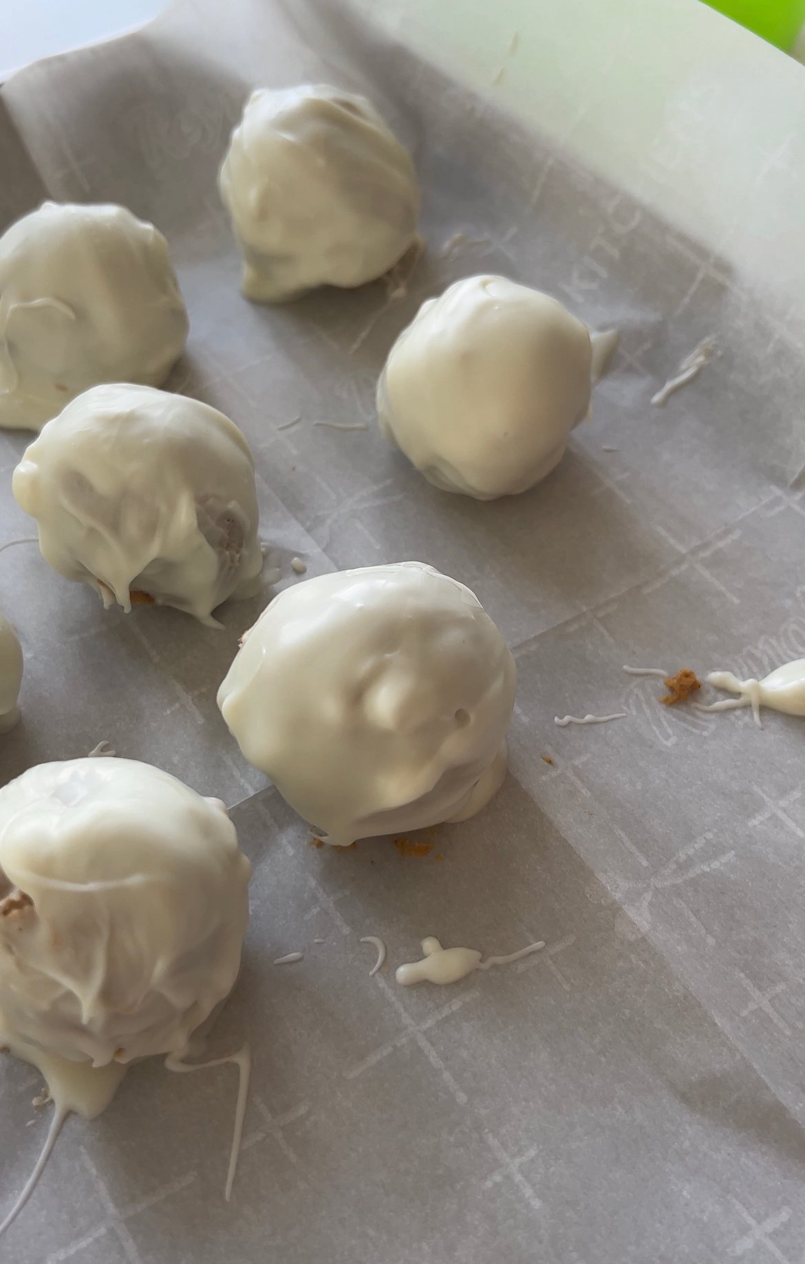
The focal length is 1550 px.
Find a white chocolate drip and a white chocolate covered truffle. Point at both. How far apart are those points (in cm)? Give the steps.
White chocolate drip: pixel (239, 1105), depth: about 19.9 cm
White chocolate covered truffle: pixel (374, 699), depth: about 20.1 cm
Offset in the image plane: about 5.5 cm
Depth offset = 20.1 - 19.9 = 0.2 cm
Total distance = sqrt(offset in the image plane^2 + depth offset^2) = sqrt(5.5^2 + 0.2^2) = 5.5 cm
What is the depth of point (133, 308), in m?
0.257
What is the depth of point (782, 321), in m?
0.255
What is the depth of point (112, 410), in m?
0.228
